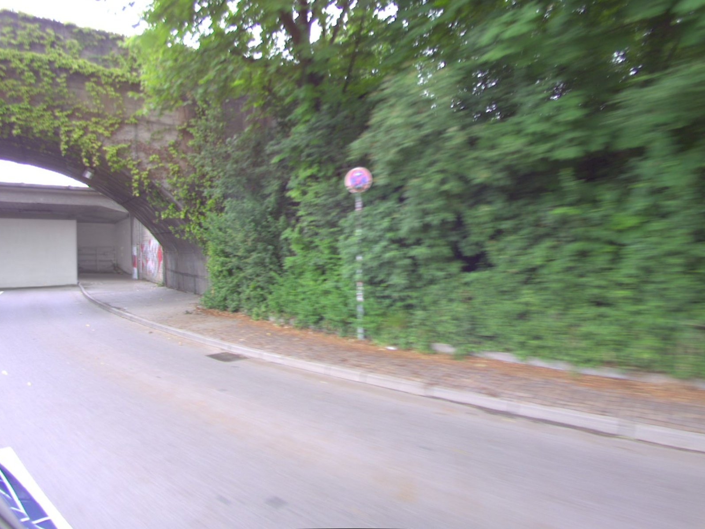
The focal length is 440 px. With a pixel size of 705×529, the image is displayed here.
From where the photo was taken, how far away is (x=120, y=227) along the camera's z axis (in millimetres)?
35248

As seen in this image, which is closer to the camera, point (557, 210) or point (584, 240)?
point (557, 210)

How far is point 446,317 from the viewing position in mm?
6512

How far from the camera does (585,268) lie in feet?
18.0

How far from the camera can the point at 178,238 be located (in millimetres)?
17908

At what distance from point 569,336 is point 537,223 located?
1.50 metres

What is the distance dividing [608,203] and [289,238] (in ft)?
20.6

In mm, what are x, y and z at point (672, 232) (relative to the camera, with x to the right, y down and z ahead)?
(3609, -353, 4955)

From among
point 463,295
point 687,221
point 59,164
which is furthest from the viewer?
point 59,164

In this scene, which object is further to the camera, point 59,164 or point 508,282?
point 59,164

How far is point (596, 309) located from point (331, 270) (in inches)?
193

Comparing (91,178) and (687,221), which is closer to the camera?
(687,221)

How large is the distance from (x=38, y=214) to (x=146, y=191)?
64.9 feet

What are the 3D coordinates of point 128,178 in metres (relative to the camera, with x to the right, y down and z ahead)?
(-7.59, -2.82, 14.91)

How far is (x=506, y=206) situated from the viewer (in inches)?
232

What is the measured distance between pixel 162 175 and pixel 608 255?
1300 centimetres

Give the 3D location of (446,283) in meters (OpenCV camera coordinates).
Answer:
(1.43, 0.28, 6.68)

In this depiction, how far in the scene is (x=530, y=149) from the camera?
5.22 meters

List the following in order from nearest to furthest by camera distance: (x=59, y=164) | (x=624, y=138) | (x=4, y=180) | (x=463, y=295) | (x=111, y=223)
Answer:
1. (x=624, y=138)
2. (x=463, y=295)
3. (x=59, y=164)
4. (x=4, y=180)
5. (x=111, y=223)

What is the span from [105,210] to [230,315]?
2194 centimetres

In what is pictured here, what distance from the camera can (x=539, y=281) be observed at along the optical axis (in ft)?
20.2

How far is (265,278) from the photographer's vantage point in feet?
33.8

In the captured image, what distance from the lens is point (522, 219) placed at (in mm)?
6034
